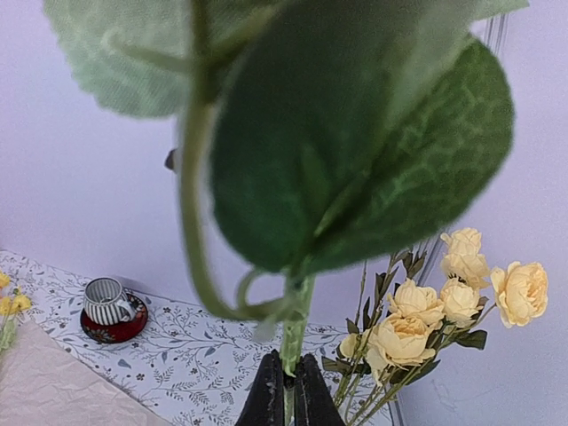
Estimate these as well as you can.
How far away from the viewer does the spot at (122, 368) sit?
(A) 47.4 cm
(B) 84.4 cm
(A) 47.4 cm
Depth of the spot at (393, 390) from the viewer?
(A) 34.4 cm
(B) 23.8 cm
(B) 23.8 cm
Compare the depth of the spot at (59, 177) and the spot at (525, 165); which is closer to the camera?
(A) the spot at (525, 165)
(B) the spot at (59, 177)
(A) the spot at (525, 165)
